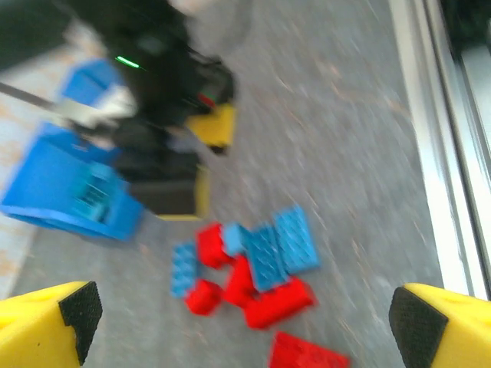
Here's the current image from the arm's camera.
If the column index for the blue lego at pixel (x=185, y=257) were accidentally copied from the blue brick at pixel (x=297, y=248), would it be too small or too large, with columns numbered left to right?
too large
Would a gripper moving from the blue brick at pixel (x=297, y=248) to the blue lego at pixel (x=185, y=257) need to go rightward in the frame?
no
